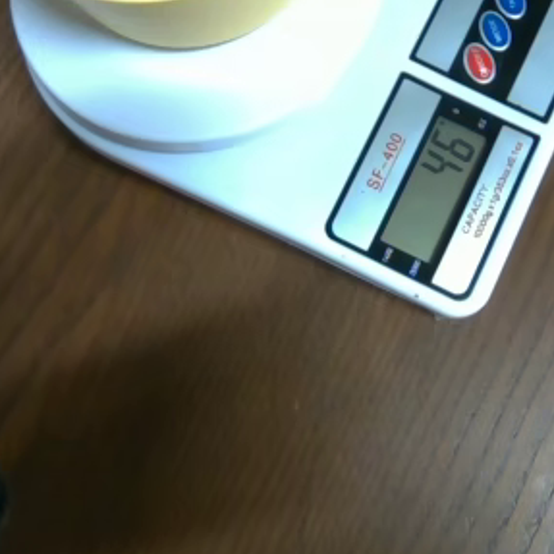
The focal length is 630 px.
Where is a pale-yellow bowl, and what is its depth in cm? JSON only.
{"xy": [203, 18], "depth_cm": 19.0}
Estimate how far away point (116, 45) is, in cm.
22.1
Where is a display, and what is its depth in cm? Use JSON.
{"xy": [452, 149], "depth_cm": 22.4}
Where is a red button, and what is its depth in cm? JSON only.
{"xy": [477, 58], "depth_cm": 23.0}
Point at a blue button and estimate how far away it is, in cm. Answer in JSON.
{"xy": [512, 0], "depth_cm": 23.4}
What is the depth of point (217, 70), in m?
0.22
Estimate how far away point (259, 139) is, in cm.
22.7
